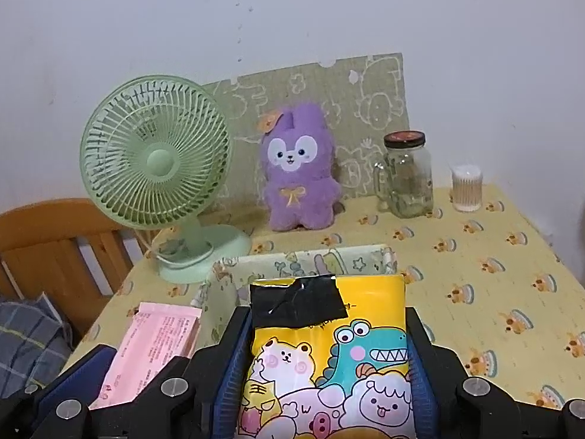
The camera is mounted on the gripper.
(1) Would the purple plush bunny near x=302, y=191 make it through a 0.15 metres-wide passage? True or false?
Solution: True.
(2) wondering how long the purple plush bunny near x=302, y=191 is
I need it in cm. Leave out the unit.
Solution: 22.5
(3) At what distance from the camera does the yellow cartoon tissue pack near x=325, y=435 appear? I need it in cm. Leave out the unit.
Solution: 8.2
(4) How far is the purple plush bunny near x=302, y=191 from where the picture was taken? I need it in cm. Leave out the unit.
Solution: 62.2
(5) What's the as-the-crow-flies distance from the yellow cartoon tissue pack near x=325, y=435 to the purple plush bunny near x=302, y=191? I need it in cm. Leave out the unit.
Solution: 55.3
